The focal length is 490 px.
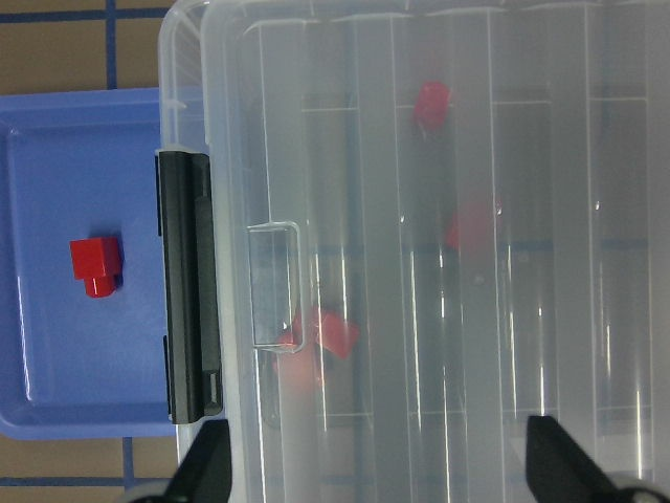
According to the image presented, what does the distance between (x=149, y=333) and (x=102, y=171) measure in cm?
16.6

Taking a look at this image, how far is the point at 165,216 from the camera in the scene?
295 millimetres

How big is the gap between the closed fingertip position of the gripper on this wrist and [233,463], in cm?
18.9

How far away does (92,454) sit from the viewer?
49.2cm

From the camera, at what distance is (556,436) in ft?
0.42

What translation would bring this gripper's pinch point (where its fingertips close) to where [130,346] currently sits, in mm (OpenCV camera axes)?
(-219, 35, 322)

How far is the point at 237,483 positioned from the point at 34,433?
27.5 centimetres

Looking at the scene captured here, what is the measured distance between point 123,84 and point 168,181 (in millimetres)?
237

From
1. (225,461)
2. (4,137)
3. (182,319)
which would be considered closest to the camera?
(225,461)

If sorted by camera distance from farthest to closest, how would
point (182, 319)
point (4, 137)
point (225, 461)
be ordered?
point (4, 137)
point (182, 319)
point (225, 461)

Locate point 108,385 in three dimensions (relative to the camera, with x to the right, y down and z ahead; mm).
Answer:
(-230, 132, 486)

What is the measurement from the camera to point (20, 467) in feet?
1.62

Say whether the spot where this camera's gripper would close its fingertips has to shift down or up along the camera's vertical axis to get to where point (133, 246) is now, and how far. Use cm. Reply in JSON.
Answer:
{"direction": "up", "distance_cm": 6.4}

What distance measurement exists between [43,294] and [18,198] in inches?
3.86

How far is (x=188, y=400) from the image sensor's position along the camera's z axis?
301 millimetres

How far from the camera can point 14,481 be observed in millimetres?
496

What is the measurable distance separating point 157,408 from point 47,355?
123 millimetres

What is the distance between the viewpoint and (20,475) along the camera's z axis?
49.5 cm

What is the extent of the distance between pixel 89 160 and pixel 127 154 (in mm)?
38

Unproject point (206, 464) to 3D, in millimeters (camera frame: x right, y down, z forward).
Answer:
(-33, 53, 122)

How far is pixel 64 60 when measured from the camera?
470mm

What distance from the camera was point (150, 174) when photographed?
47.2 cm

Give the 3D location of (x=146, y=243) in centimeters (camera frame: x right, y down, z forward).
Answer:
(-18.8, -1.0, 47.6)

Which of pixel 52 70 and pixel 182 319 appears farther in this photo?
pixel 52 70

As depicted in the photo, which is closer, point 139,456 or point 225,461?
point 225,461
